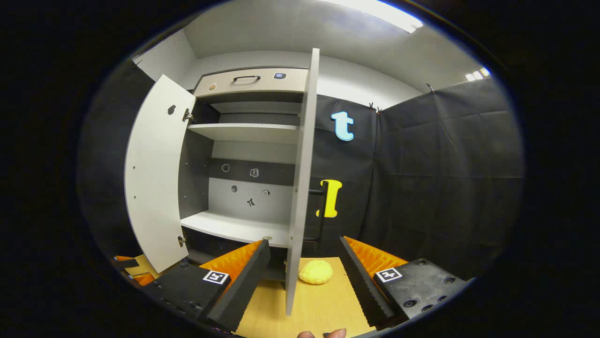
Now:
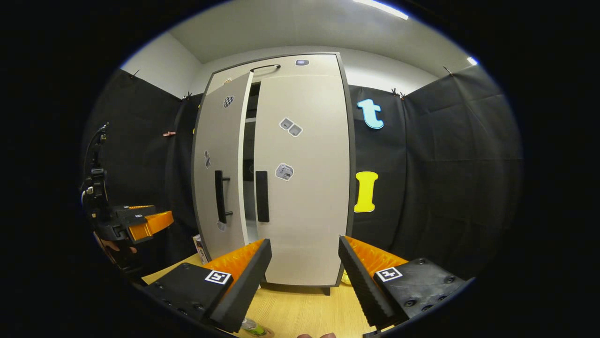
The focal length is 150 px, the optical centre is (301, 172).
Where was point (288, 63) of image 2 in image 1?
[267, 75]
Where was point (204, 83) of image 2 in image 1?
[194, 83]
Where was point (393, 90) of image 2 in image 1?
[371, 104]
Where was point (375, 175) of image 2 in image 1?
[339, 184]
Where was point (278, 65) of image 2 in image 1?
[258, 77]
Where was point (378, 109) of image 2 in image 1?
[350, 121]
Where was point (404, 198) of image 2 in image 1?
[367, 207]
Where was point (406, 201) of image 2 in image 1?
[368, 210]
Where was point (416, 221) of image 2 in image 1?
[378, 229]
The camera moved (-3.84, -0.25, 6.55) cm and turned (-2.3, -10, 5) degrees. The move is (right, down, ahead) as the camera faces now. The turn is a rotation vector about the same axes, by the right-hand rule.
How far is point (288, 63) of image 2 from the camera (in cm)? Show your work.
Match in image 1: (267, 75)
Lens distortion: too large to triangulate
Depth by eye: about 40.1 cm
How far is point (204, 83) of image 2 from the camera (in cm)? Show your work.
Match in image 1: (194, 83)
Lens distortion: too large to triangulate
Depth by eye: about 111.7 cm
